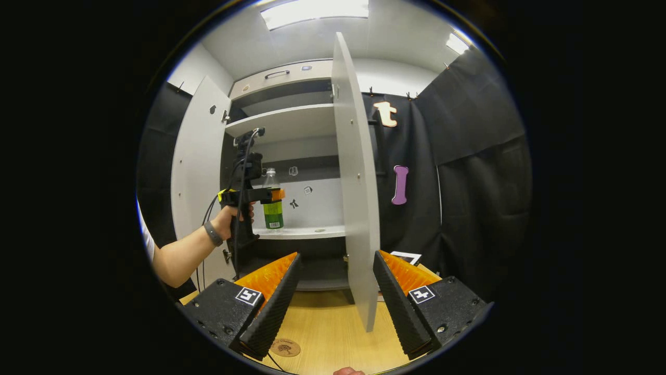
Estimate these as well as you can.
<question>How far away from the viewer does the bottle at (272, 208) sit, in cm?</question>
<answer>The camera is 50.8 centimeters from the bottle at (272, 208).</answer>
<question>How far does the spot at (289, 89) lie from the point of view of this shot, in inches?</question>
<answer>Around 18.0 inches.</answer>
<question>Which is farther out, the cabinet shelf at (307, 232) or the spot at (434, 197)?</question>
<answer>The spot at (434, 197) is further away.</answer>
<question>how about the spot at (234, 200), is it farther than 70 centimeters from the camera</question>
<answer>nope</answer>
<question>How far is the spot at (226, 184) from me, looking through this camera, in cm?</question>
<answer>Depth: 52.4 centimeters.</answer>
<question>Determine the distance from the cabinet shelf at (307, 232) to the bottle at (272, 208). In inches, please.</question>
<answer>It comes to 6.0 inches.</answer>
